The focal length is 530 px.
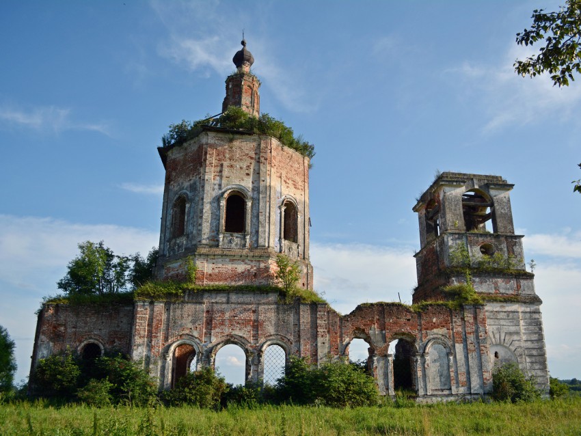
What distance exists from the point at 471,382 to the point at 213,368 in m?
7.71

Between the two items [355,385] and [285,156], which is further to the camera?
[285,156]

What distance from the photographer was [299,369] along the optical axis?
48.1 ft

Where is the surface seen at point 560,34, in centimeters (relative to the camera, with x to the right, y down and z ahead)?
(396, -269, 773)

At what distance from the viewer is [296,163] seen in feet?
61.3

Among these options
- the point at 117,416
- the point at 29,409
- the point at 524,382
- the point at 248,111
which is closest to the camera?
the point at 117,416

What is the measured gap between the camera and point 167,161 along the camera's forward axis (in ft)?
61.8

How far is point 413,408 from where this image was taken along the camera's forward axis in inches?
567

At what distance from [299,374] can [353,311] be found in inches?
110

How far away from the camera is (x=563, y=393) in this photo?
1709 cm

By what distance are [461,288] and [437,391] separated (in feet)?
11.4

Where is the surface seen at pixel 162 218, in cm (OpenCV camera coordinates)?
(-439, 1, 1808)

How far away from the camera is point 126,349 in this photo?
50.9 ft

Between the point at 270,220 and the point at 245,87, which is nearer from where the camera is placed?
the point at 270,220

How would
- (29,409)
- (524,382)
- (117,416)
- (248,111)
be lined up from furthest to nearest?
(248,111) → (524,382) → (29,409) → (117,416)

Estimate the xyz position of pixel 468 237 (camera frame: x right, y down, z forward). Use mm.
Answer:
(6427, 703, 19047)

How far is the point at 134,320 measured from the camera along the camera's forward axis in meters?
15.0

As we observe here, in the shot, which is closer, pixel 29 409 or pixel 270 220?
pixel 29 409

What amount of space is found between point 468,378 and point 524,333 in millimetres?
3112

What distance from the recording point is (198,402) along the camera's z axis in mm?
13750

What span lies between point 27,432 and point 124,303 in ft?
25.0

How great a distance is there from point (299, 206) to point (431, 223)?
650cm

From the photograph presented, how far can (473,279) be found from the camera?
725 inches
